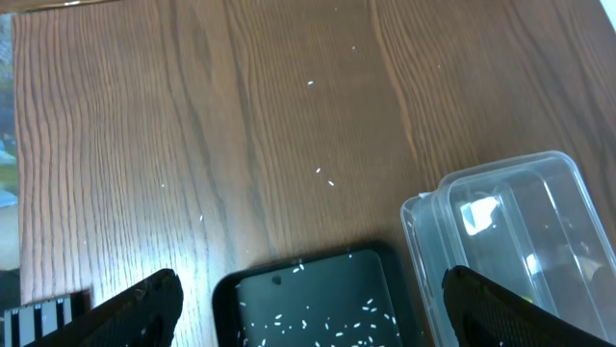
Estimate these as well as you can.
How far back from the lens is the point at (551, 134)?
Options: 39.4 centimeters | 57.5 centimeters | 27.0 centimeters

39.4 centimeters

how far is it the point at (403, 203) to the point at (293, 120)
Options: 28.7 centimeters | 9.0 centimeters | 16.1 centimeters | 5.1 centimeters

16.1 centimeters

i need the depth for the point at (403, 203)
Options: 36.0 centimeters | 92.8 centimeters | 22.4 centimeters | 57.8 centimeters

36.0 centimeters

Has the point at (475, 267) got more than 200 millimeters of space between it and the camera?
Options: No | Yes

Yes

